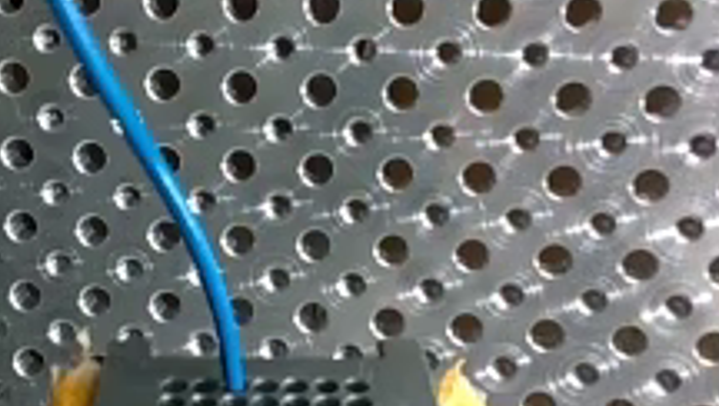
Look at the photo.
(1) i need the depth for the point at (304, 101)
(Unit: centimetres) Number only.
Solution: 25.2
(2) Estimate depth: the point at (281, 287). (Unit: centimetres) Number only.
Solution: 26.4
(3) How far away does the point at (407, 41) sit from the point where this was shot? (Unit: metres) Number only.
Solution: 0.247
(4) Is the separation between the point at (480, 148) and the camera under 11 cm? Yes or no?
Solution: no
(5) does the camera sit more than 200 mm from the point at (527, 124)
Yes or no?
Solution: yes
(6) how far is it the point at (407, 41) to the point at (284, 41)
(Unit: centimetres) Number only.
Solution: 3.1
